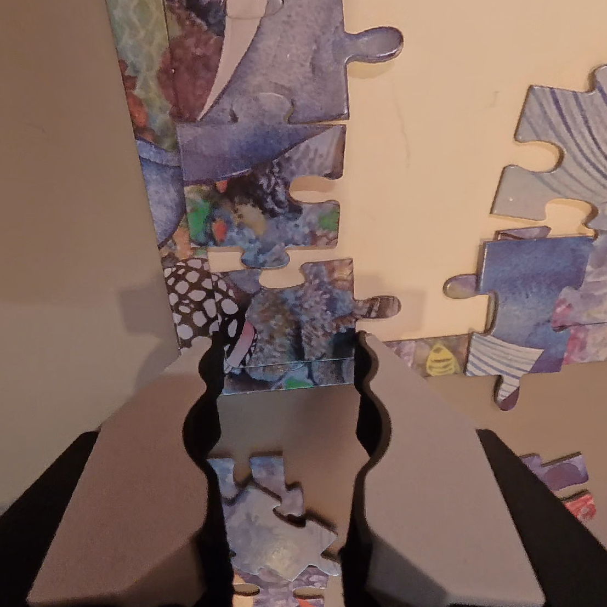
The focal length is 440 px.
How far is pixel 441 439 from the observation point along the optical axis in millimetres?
87

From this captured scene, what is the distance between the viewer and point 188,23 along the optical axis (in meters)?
0.13

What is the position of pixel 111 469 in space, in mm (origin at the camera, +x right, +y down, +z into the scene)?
(-36, 31, 76)

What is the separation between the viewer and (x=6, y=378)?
15.7cm

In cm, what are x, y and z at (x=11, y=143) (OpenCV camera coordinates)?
(-8.7, -4.5, 14.0)

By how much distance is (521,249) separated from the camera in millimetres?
150

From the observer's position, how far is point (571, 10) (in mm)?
137

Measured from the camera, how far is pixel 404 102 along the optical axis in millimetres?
141

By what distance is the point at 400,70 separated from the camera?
0.14m

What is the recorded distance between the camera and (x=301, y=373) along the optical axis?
160 millimetres

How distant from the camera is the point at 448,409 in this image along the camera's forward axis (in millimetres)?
97

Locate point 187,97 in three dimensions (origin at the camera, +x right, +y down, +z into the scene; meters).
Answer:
(-0.033, -0.056, 0.138)
